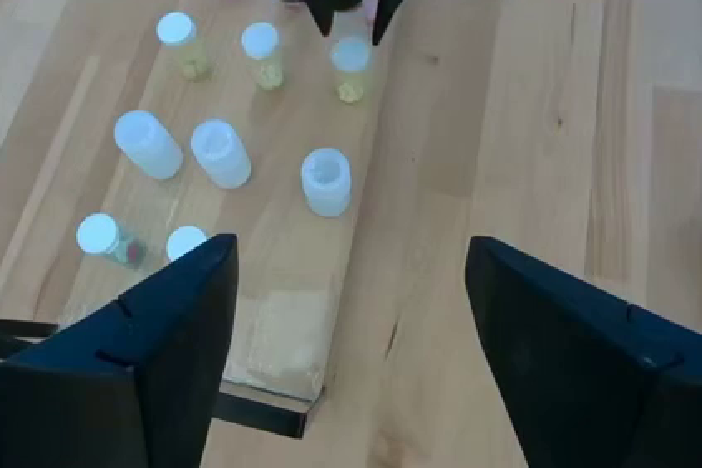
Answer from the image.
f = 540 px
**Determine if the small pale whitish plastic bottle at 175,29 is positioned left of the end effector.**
yes

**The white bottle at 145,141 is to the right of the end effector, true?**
no

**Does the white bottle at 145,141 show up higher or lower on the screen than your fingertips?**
higher

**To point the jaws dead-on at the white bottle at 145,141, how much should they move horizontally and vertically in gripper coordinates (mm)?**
left 121 mm, down 51 mm

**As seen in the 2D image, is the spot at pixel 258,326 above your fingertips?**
no

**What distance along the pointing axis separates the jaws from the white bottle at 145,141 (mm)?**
260 mm

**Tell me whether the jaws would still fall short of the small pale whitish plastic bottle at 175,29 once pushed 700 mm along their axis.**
no

